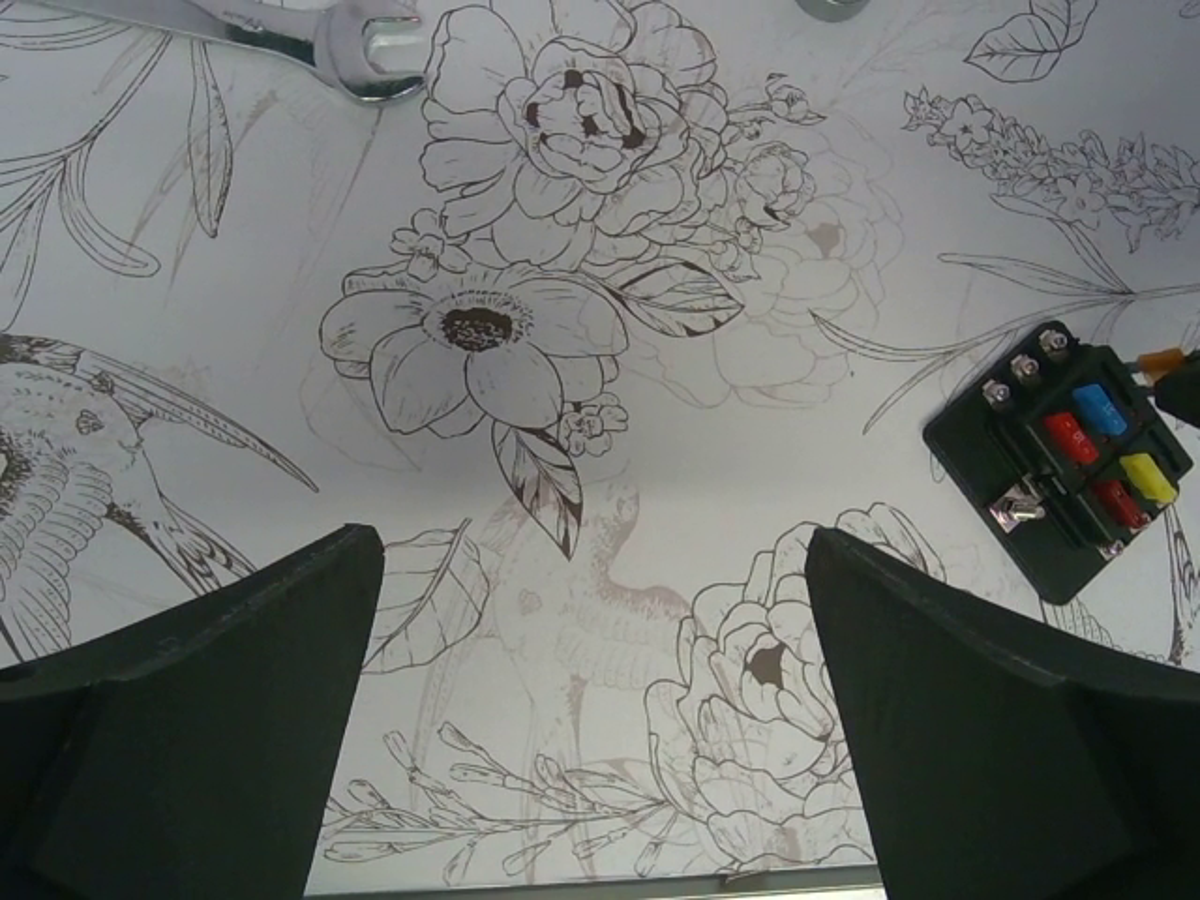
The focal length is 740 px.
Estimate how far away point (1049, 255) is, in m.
0.279
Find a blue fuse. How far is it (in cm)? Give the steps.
Pixel: (1094, 402)
Edge pixels: (1081, 386), (1116, 435)
Span in pixels = sqrt((1116 - 1081)**2 + (435 - 386)**2) = 60 px
Physical span ~ 2.1 cm
Depth = focal length * physical span / span in pixels = 740 * 2.1 / 60 = 25.9 cm
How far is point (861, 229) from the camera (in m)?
0.267
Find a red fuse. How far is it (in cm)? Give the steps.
Pixel: (1064, 430)
Edge pixels: (1054, 415), (1088, 462)
Span in pixels = sqrt((1088 - 1054)**2 + (462 - 415)**2) = 58 px
Physical span ~ 2.0 cm
Depth = focal length * physical span / span in pixels = 740 * 2.0 / 58 = 25.5 cm
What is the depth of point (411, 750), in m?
0.240
